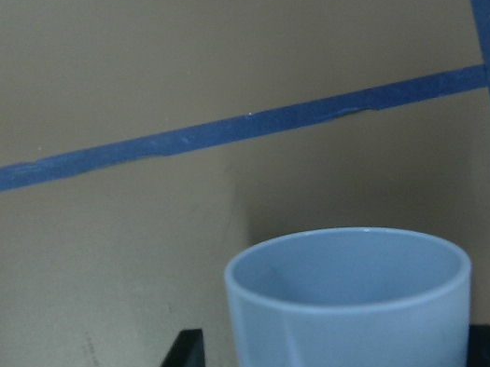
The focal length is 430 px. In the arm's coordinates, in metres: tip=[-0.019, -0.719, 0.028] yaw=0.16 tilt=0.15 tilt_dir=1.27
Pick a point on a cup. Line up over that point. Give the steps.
Cup: pixel (349, 315)
Spot straight below the gripper: (332, 337)
Gap right in the image ≈ -0.001 m
Gap up in the image ≈ 0.020 m
Image right, in the arm's axes = (cos(yaw), sin(yaw)) = (cos(0.16), sin(0.16)) = (0.987, 0.159)
Image up, in the arm's axes = (-sin(yaw), cos(yaw)) = (-0.159, 0.987)
Move = gap right × image right + gap up × image up = -0.001 × (0.987, 0.159) + 0.020 × (-0.159, 0.987) = (-0.004, 0.020) m
New position = tip + move = (-0.019, -0.719) + (-0.004, 0.020) = (-0.023, -0.699) m
Distance to move = √((-0.004)² + 0.020²) = 0.02040 m
Lined up before moving (within 0.02 m)? 0.02040 ≥ 0.02, so no
